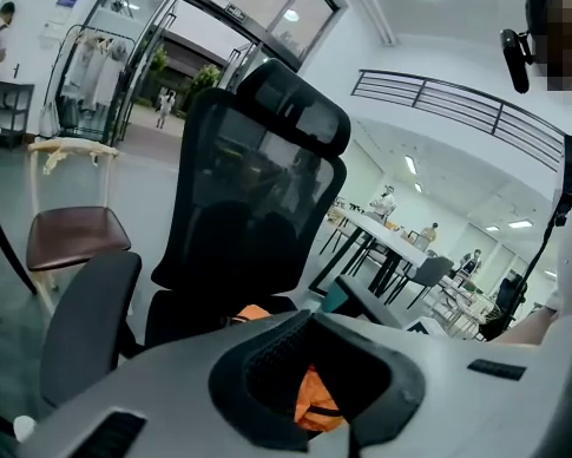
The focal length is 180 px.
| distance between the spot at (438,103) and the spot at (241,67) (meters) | 3.59 |
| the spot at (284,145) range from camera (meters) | 0.51 |
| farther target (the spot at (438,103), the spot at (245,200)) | spot at (438,103) |
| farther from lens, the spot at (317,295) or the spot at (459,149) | spot at (459,149) |
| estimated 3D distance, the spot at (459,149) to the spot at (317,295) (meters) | 3.05 |
